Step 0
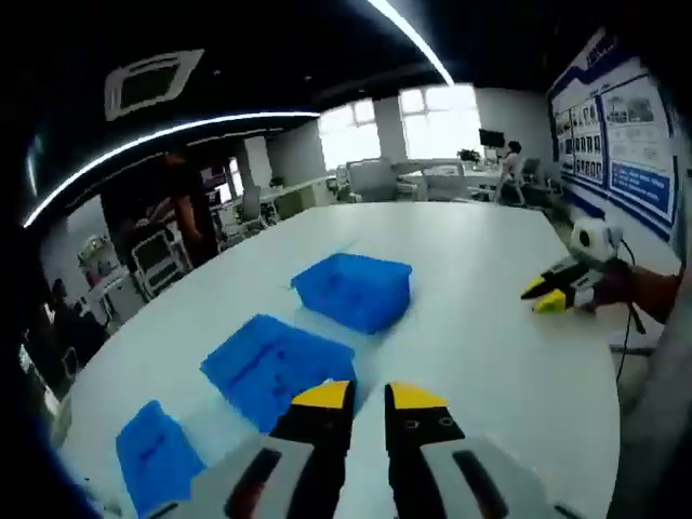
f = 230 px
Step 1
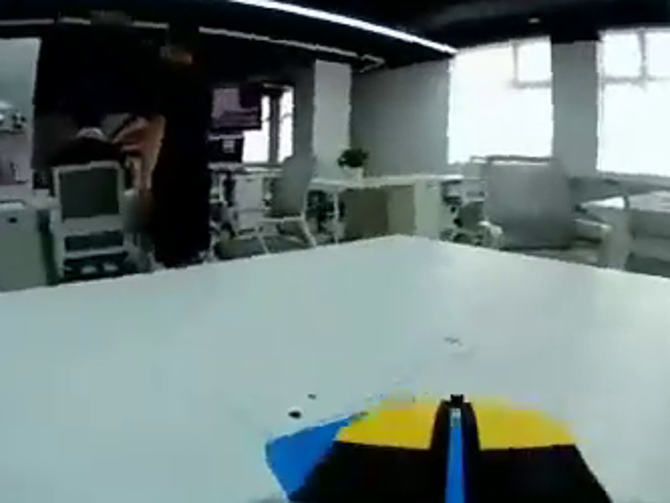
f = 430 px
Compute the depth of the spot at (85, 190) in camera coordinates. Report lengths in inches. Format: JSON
{"answer_in": 80.7}

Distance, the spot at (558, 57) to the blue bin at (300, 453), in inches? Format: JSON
{"answer_in": 199.2}

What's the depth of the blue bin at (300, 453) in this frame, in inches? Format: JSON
{"answer_in": 9.6}

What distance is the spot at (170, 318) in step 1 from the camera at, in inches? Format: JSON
{"answer_in": 23.5}

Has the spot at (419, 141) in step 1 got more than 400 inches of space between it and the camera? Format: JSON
{"answer": false}

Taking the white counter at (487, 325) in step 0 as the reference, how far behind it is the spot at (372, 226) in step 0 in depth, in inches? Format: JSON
{"answer_in": 18.1}

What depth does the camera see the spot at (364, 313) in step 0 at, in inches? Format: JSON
{"answer_in": 11.0}

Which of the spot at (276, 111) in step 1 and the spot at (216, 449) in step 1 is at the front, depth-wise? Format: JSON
{"answer": "spot at (216, 449) in step 1"}

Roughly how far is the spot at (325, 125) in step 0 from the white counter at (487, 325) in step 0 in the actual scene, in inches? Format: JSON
{"answer_in": 222.0}

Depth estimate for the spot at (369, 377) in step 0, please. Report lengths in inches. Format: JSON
{"answer_in": 9.6}

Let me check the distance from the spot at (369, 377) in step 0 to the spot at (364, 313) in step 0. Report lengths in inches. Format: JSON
{"answer_in": 3.1}

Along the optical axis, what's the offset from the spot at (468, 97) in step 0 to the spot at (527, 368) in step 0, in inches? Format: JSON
{"answer_in": -109.3}

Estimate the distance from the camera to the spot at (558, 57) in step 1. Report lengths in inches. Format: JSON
{"answer_in": 156.3}

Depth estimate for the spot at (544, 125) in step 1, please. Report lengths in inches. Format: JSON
{"answer_in": 166.7}

